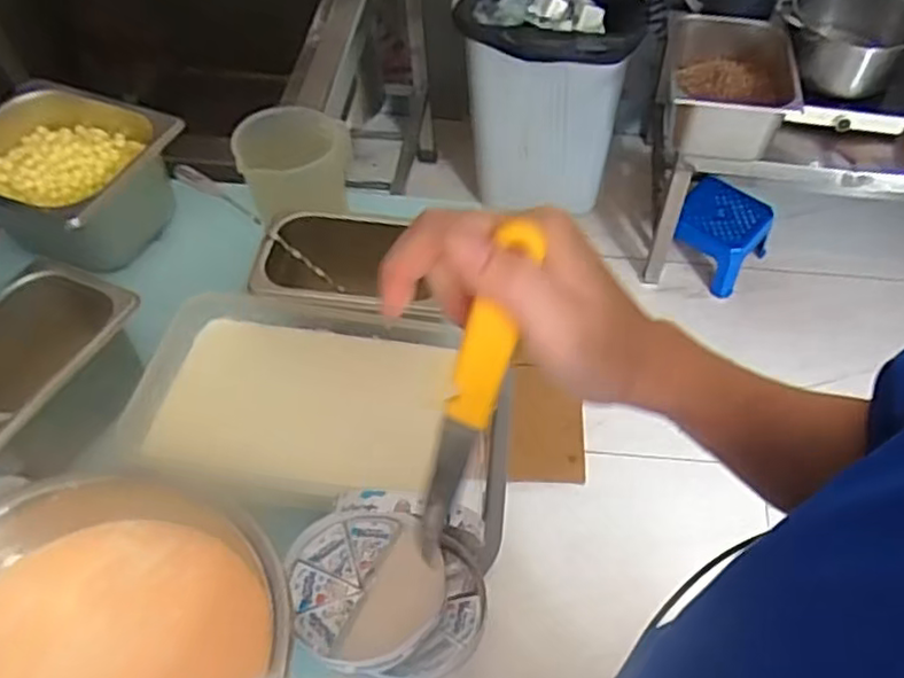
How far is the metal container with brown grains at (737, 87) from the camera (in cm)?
156.2
